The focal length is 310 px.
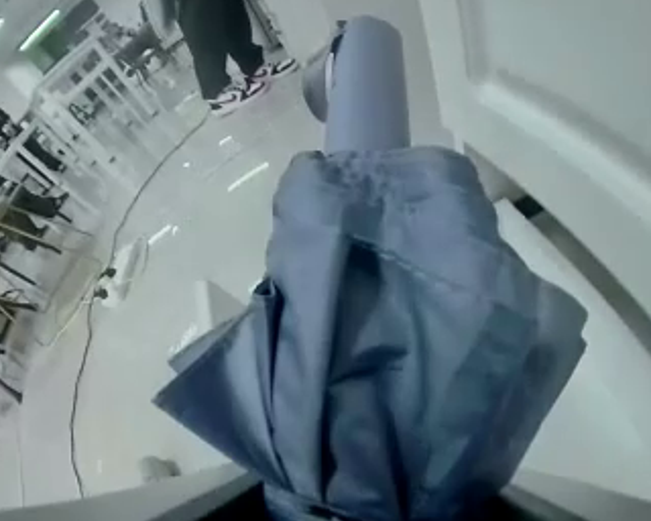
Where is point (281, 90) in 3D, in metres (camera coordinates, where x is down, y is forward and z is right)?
(-0.794, 1.397, -0.214)

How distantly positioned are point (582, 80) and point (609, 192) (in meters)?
0.05

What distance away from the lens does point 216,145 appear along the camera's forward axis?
1.31 metres

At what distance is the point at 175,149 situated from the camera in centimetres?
153.5

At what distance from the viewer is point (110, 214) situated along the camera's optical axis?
1.47 metres

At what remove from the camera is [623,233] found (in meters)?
0.11

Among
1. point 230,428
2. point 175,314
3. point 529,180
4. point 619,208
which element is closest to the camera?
point 230,428

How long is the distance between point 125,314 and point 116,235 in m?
0.57

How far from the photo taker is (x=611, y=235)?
119mm

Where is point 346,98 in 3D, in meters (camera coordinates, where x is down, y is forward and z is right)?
(-0.070, 0.129, 0.008)

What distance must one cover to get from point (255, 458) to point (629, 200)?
179 millimetres

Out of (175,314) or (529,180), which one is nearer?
(529,180)

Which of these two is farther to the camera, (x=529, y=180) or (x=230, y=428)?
(x=529, y=180)

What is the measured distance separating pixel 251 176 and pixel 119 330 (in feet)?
2.03

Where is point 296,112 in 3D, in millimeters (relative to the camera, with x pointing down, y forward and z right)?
(-568, 1168, -120)

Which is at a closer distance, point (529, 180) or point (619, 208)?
point (619, 208)

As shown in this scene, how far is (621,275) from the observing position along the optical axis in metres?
0.12

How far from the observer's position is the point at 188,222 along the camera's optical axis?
100.2 centimetres

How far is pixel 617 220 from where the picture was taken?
0.11m

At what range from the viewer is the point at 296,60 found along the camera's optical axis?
1.49 meters

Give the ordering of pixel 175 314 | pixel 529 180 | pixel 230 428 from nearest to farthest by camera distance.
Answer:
pixel 230 428 → pixel 529 180 → pixel 175 314

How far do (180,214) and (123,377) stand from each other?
582 millimetres

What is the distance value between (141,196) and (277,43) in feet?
4.51
